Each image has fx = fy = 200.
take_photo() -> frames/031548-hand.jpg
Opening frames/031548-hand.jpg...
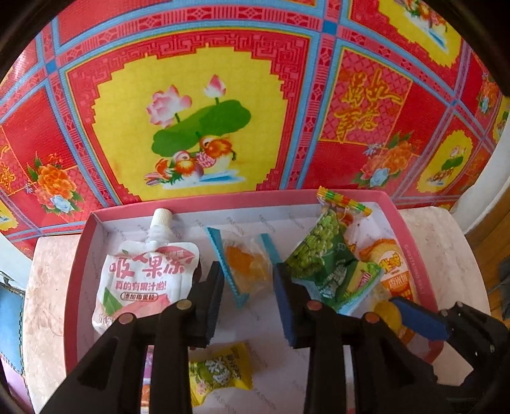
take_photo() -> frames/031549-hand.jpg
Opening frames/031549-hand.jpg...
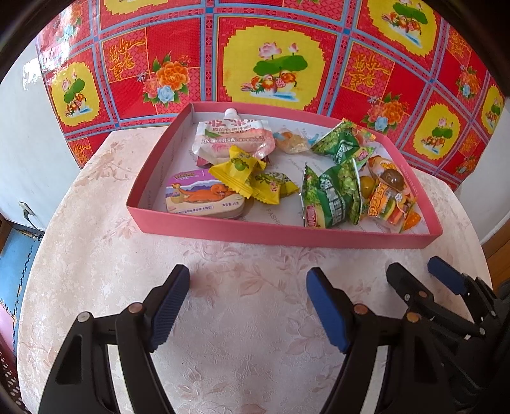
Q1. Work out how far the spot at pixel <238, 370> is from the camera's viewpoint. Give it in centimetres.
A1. 8.7

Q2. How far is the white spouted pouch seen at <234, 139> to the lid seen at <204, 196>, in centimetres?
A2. 5.9

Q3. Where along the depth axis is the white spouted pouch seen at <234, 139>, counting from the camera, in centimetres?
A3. 15.6

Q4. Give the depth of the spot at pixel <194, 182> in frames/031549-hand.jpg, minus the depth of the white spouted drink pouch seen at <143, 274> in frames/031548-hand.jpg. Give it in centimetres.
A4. 3.8

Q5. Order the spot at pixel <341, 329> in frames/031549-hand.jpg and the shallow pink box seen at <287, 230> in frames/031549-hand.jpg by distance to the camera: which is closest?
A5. spot at pixel <341, 329> in frames/031549-hand.jpg

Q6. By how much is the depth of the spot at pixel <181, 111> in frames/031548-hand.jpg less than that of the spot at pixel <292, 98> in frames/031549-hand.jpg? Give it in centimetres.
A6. 11.1

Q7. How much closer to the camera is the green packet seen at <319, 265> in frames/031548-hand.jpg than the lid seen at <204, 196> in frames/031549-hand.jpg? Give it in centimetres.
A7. 2.3

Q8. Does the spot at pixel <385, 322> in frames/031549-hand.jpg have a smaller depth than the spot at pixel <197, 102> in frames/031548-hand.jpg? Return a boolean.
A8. true

